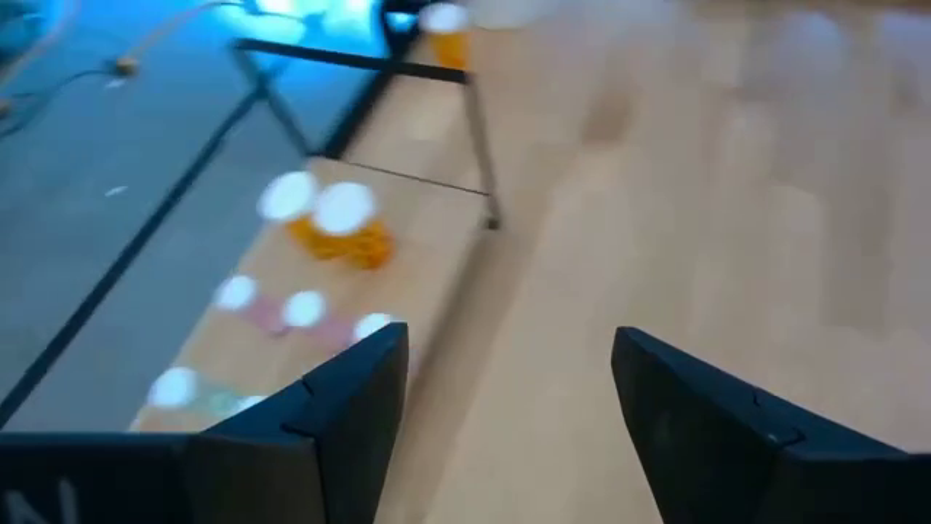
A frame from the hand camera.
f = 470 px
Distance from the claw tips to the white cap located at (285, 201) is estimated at 11.9 in.
